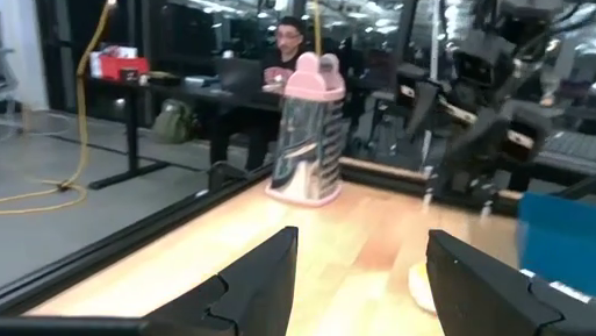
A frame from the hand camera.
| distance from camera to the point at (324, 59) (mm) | 637 |
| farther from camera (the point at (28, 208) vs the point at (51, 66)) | point at (51, 66) |
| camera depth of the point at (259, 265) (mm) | 79 |
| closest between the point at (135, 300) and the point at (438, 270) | point at (438, 270) |
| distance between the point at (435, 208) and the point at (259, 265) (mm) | 659 |
